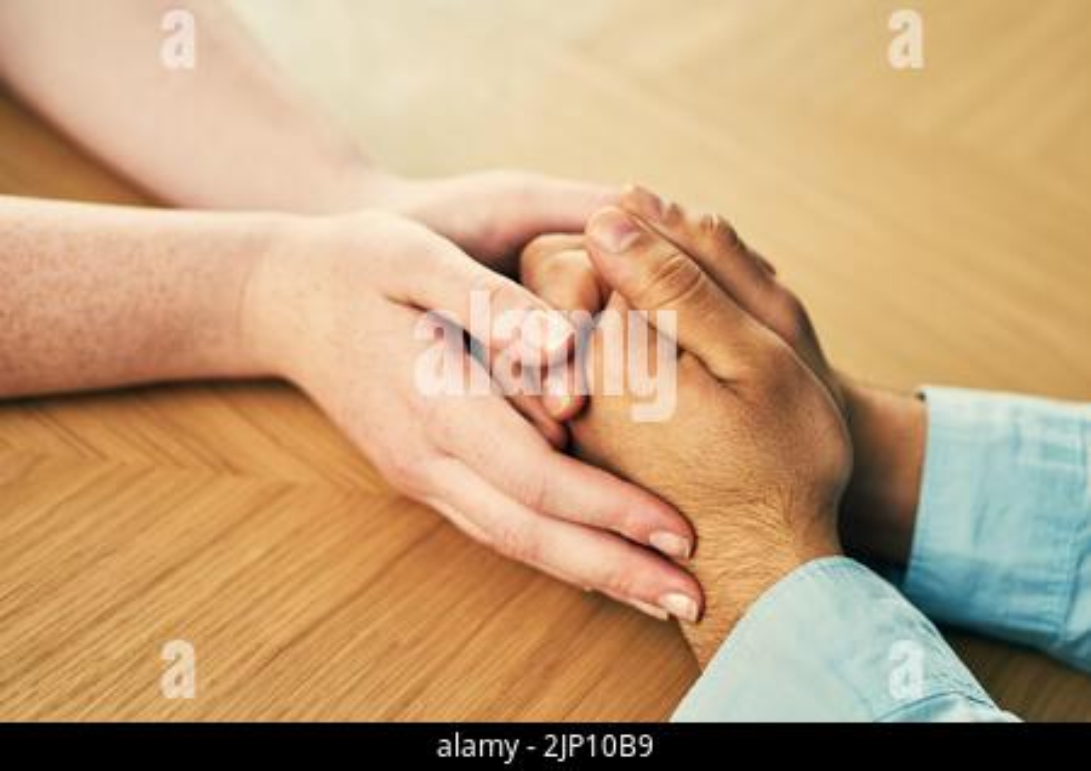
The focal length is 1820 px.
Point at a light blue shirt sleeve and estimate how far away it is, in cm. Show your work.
Position in the image: (835, 658)
Opposite edges: (713, 658), (961, 663)
Size in the image = √((961 − 713)² + (663 − 658)²) = 248 px
Physical size ≈ 7.8 cm
Depth = focal length × physical size ÷ size in the image = 1820 × 7.8 ÷ 248 = 57.2 cm
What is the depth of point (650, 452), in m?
0.636
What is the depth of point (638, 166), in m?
0.788
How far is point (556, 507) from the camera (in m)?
0.634
